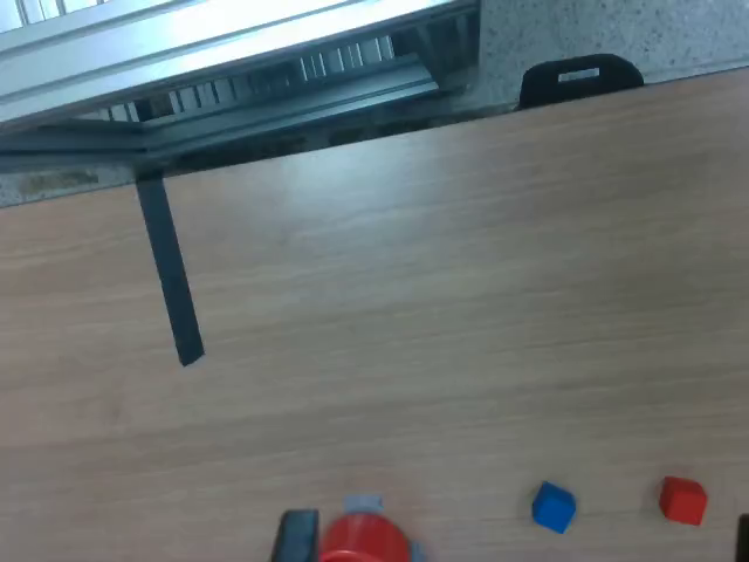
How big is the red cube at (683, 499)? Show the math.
True size ≈ 3.3 cm
Opposite edges: (678, 521), (688, 480)
Apparent size = √((688 - 678)² + (521 - 480)²) = 42 px
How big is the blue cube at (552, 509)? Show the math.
True size ≈ 3.2 cm
Opposite edges: (545, 525), (563, 490)
Apparent size = √((563 - 545)² + (525 - 490)²) = 39 px
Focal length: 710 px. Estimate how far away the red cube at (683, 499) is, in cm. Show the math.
Depth = focal length · true size / apparent size = 710 · 3.3 / 42 = 55.8 cm
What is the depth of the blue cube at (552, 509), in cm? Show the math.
Depth = focal length · true size / apparent size = 710 · 3.2 / 39 = 58.3 cm
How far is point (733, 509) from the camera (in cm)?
56.9
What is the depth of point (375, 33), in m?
0.500
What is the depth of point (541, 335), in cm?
56.4
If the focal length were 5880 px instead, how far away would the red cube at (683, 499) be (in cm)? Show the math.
Depth = focal length · true size / apparent size = 5880 · 3.3 / 42 = 462.0 cm
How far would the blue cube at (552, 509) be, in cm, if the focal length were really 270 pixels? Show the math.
Depth = focal length · true size / apparent size = 270 · 3.2 / 39 = 22.2 cm
